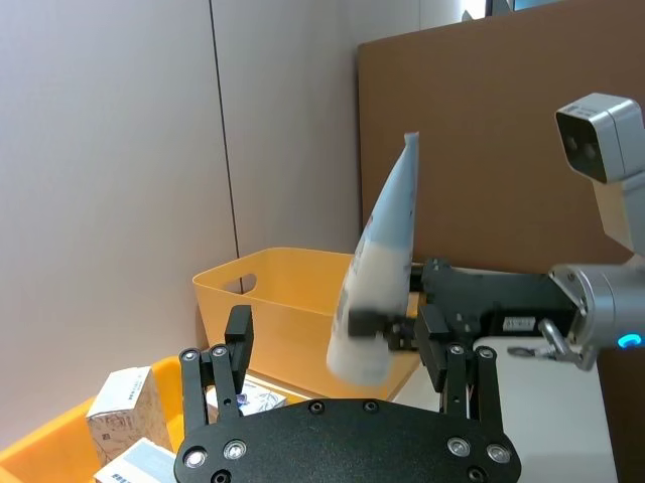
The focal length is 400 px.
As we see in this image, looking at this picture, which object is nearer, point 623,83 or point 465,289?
point 465,289

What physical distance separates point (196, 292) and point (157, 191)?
0.140 meters

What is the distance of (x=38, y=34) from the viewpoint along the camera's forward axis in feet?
1.221

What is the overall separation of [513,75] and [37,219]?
2.564ft

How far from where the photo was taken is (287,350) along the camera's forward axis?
462 mm

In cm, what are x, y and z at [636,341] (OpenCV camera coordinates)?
(20.7, 6.5, 25.7)

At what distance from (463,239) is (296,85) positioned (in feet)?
1.579

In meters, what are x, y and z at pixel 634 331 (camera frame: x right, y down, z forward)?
(0.203, 0.057, 0.255)

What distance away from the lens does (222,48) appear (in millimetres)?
576

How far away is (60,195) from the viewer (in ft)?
1.312

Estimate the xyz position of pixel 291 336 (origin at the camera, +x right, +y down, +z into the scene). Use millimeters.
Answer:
(-34, 106, 451)

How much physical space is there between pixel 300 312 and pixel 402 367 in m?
0.148

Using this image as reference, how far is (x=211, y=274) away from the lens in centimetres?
57.3

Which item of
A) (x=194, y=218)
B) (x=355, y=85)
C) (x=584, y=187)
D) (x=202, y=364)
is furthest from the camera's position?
(x=355, y=85)

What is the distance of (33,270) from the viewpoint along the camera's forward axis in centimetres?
38.4

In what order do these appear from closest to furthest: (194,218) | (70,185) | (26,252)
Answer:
(26,252) → (70,185) → (194,218)

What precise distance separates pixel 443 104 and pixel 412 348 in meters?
0.706

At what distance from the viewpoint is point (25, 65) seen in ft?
1.195

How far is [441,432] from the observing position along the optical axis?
0.125m

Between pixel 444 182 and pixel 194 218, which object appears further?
pixel 444 182

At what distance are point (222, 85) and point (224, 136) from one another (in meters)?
0.074

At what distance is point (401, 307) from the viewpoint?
10.22 inches

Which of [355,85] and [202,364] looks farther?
[355,85]
